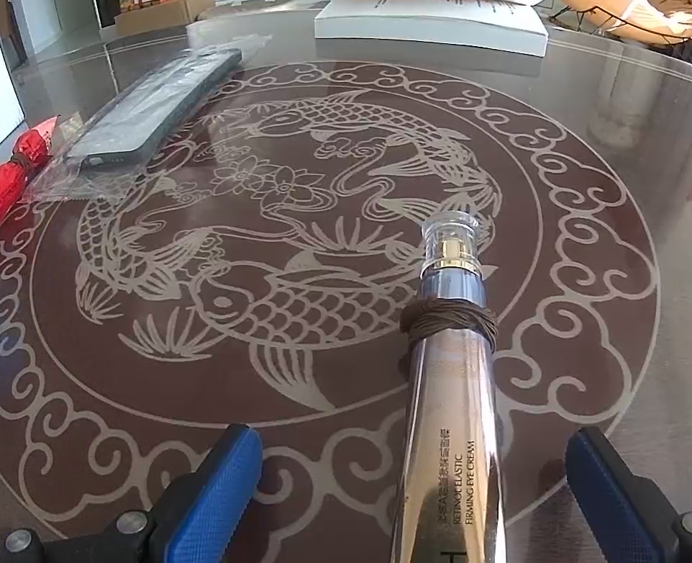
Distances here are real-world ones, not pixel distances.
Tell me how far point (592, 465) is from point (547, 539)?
0.098 feet

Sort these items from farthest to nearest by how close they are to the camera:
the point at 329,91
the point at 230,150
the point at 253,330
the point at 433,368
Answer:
the point at 329,91 → the point at 230,150 → the point at 253,330 → the point at 433,368

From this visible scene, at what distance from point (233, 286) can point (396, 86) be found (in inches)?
7.33

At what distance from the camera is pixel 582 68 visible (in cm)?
30.7

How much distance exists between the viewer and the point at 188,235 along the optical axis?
18.5 centimetres

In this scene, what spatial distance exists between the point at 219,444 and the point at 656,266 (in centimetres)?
17.9

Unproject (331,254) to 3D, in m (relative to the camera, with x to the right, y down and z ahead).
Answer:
(-0.005, -0.010, 0.170)

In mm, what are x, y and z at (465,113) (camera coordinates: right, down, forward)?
(68, -101, 244)

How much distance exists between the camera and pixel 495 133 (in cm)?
22.7

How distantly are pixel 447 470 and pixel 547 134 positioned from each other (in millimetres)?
211

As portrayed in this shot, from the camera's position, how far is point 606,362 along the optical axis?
12.8 centimetres

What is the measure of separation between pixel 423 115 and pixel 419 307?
15.7 centimetres

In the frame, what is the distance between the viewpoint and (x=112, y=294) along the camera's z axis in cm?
16.6

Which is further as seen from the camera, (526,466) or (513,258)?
(513,258)

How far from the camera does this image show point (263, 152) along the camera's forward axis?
22.4cm

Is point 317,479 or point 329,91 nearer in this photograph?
point 317,479

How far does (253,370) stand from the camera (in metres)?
0.138

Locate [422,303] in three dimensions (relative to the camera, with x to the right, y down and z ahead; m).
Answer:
(0.022, 0.006, 0.128)

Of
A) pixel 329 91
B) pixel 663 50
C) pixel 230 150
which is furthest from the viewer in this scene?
pixel 663 50

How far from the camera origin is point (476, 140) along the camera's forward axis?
22.2 centimetres

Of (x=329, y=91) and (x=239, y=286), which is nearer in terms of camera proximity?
(x=239, y=286)

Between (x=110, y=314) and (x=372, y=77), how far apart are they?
22.5cm

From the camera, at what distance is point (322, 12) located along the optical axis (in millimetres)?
351
